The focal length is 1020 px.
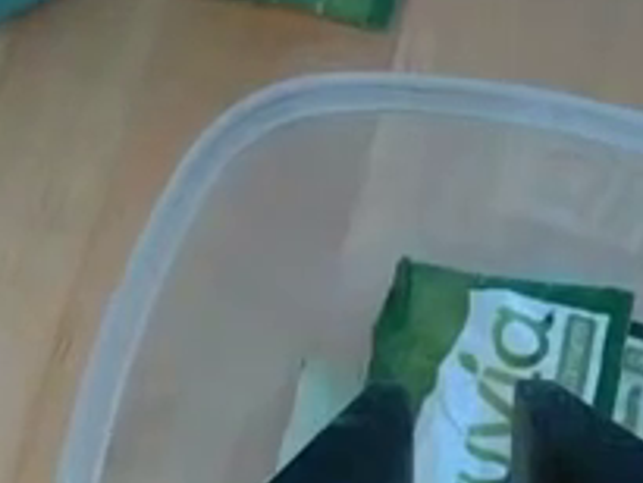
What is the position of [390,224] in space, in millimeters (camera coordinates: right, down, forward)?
(12, -3, 175)

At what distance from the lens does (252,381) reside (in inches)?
6.80

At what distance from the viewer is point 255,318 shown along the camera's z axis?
17.6 centimetres

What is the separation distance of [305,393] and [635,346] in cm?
5.4

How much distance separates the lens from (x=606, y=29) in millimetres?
180

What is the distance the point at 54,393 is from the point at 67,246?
0.091 ft

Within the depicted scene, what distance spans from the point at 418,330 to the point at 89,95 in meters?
0.09

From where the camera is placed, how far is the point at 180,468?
0.559 ft

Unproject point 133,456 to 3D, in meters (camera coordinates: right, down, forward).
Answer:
(-0.032, 0.037, 0.173)

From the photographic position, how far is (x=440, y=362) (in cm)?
14.7

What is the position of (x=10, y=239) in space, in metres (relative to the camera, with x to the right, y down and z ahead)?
(-0.058, 0.000, 0.192)

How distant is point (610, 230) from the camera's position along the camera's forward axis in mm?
165

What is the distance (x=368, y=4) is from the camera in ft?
0.63

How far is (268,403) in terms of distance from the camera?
0.561ft

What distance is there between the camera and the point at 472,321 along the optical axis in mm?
149

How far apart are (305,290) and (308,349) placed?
0.034ft
